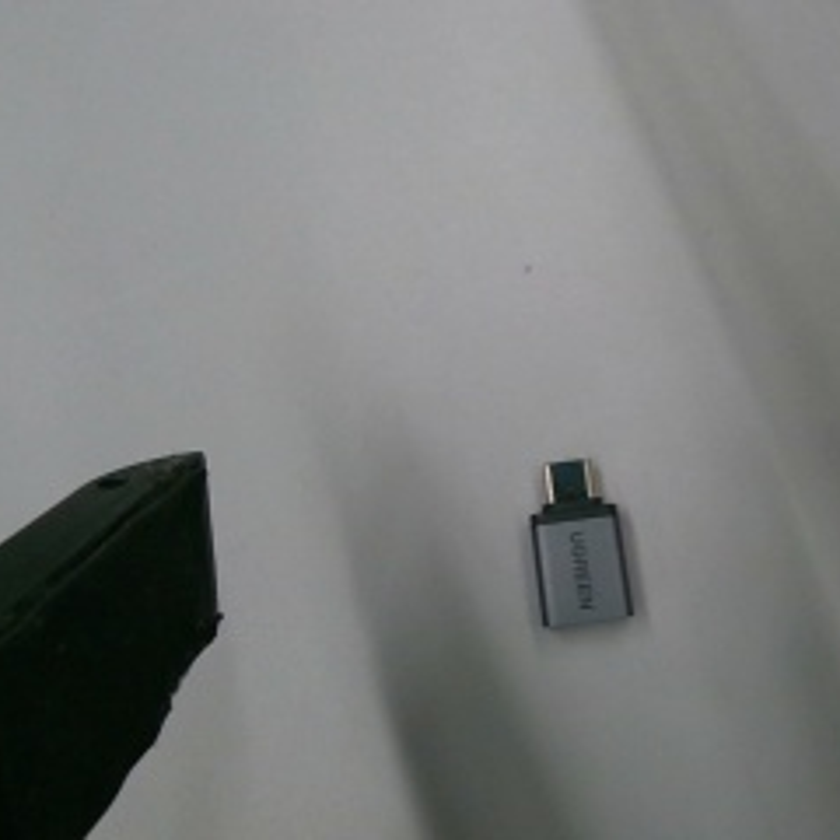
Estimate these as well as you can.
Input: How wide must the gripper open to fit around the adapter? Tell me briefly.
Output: About 0.6 inches, judging by the image.
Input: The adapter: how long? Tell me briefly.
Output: About 1.0 inches, I think.
